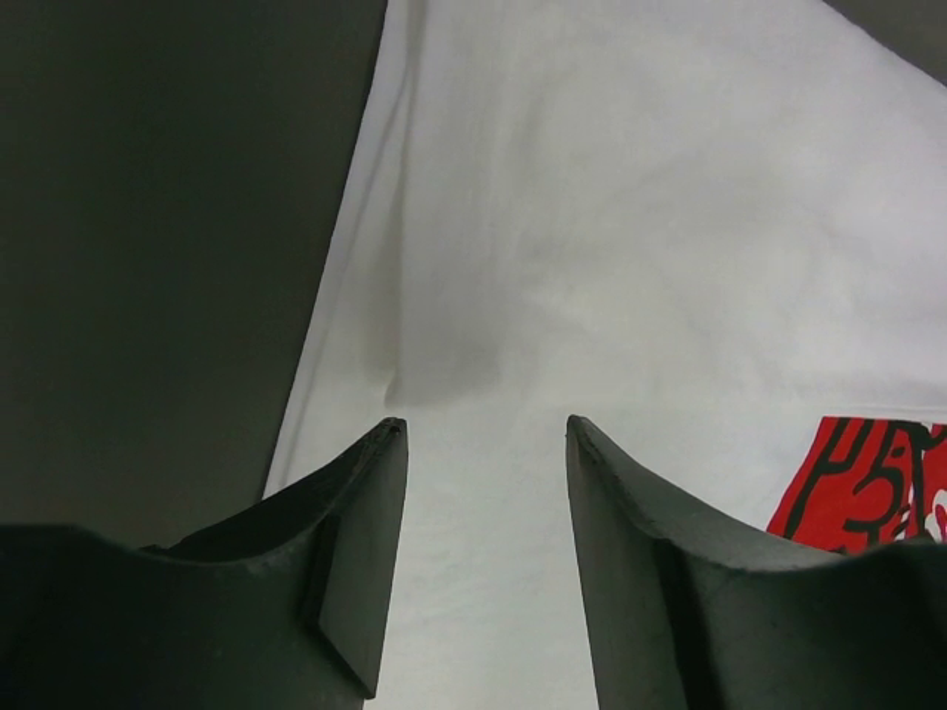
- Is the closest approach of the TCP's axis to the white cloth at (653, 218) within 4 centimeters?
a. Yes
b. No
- b. No
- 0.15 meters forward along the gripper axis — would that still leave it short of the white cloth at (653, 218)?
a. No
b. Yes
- a. No
